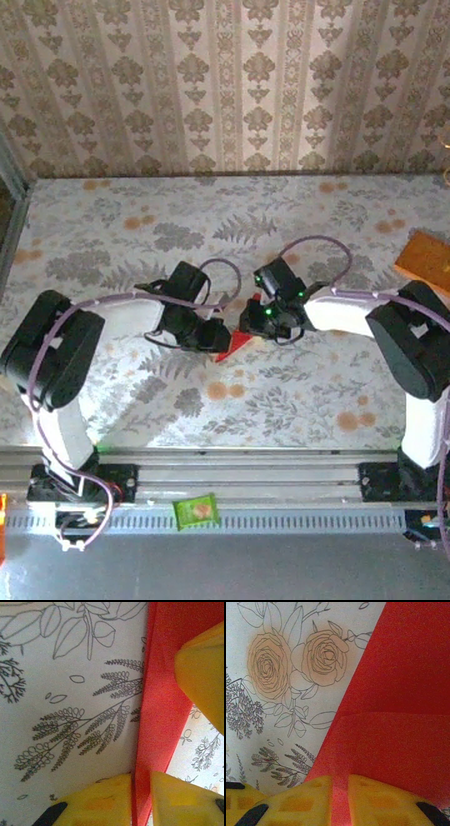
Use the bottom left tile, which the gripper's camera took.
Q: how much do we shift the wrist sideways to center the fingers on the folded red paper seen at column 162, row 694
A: 1.0 cm right or so.
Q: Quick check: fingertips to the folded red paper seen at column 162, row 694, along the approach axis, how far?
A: Around 1.6 cm to go.
